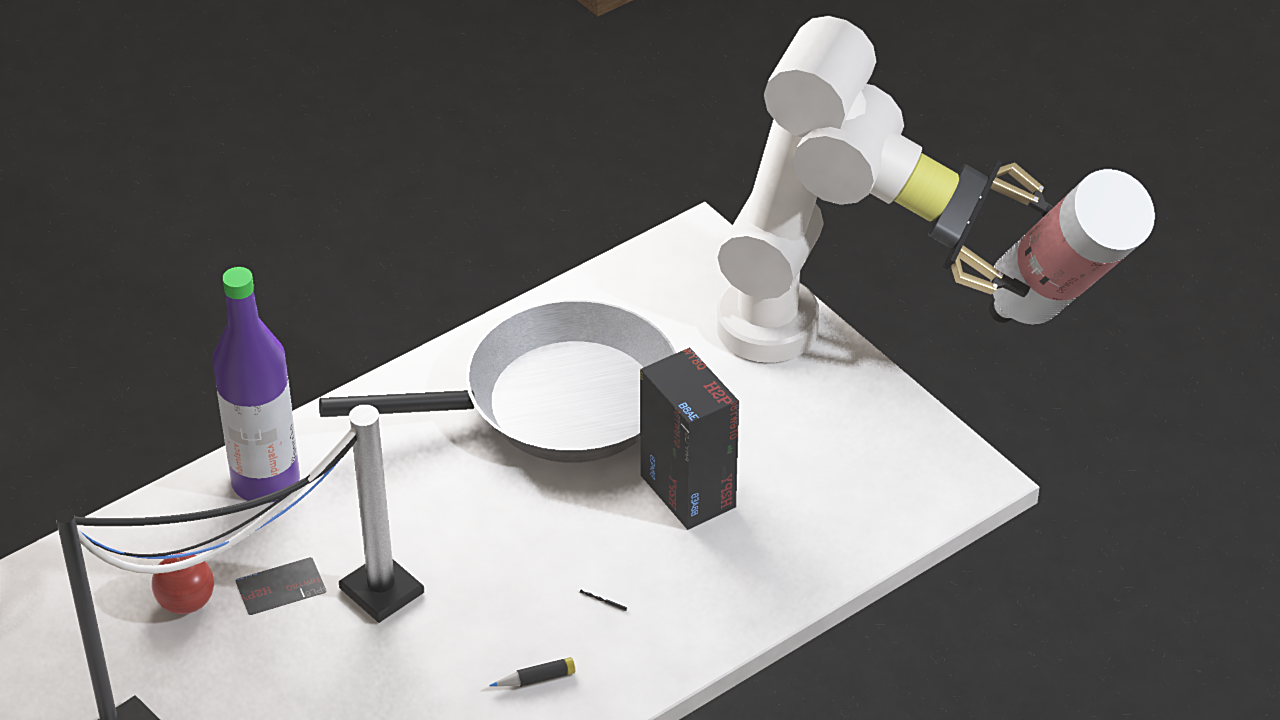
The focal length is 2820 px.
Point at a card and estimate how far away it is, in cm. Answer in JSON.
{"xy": [280, 586], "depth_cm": 299.2}
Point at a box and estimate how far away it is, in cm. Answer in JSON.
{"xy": [688, 437], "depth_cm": 294.7}
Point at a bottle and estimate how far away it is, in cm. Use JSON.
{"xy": [1074, 246], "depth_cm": 290.2}
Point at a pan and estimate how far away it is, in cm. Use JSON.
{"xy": [548, 380], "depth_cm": 320.7}
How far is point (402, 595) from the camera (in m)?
2.96
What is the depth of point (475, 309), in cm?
451.4
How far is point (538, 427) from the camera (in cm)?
315.4
